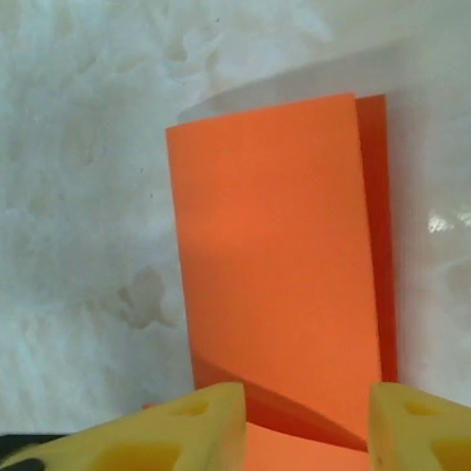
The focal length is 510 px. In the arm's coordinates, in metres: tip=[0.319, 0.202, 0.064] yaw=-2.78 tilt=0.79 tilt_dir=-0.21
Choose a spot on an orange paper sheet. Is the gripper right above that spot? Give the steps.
Orange paper sheet: at (280, 186)
Where the gripper would land: (443, 334)
Gap right in the picture ≈ -0.039 m
Gap up in the picture ≈ 0.040 m
Picture right, in the arm's axes = (cos(yaw), sin(yaw)) = (cos(-2.78), sin(-2.78)) = (-0.935, -0.354)
Picture up, in the arm's axes = (-sin(yaw), cos(yaw)) = (0.354, -0.935)
Move = gap right * picture right + gap up * picture up = -0.039 * (-0.935, -0.354) + 0.040 * (0.354, -0.935) = (0.051, -0.024) m
New position = tip + move = (0.319, 0.202) + (0.051, -0.024) = (0.370, 0.178) m
Length of the move = sqrt(0.051^2 + (-0.024)^2) = 0.056 m
Lined up (within 0.02 m)? 0.056 >= 0.02, so no
